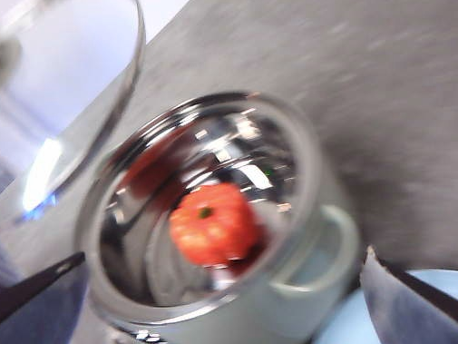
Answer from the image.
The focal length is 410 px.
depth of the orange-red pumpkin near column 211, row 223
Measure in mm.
~358 millimetres
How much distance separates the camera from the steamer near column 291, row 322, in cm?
~31.6 centimetres
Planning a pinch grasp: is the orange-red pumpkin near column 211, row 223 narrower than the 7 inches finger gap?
yep
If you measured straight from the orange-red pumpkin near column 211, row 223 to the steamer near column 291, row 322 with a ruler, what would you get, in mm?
~104 millimetres
